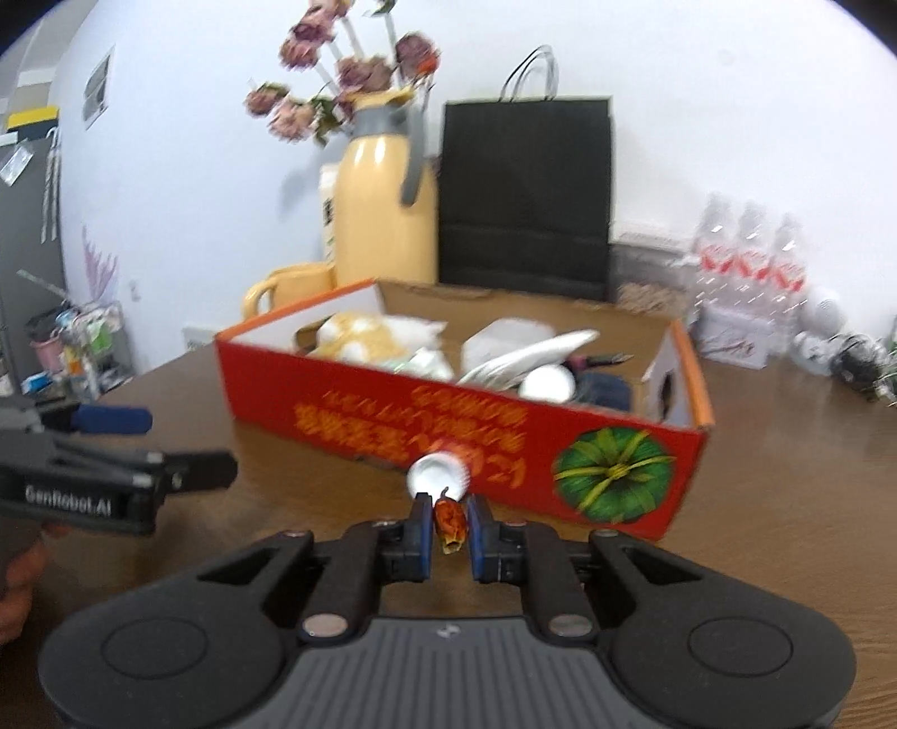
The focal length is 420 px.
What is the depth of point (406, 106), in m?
0.39
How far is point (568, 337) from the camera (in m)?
0.24
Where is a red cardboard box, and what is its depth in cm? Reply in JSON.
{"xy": [596, 466], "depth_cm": 19.0}
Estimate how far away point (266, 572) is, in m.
0.07
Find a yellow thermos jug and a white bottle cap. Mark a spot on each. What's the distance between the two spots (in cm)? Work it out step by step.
Yellow thermos jug: at (384, 193), depth ≈ 44.7 cm
White bottle cap: at (437, 471), depth ≈ 22.4 cm
Offset across the image ≈ 29.6 cm
Depth offset = 44.7 − 22.4 = 22.3 cm
Straight-line distance = √(offset across the image² + depth offset²) = √(29.6² + 22.3²) = 37.1 cm
